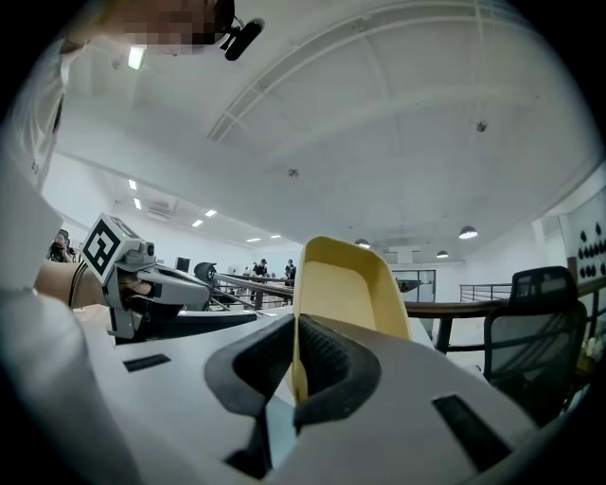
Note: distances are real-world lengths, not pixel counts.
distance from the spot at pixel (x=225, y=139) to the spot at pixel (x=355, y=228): 464 centimetres
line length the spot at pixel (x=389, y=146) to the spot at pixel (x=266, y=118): 226 centimetres
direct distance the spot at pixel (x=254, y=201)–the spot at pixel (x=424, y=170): 377 centimetres
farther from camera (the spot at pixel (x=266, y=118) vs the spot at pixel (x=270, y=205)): the spot at pixel (x=270, y=205)
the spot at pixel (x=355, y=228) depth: 499 centimetres
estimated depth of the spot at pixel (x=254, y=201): 278 centimetres
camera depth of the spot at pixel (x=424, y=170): 237 centimetres
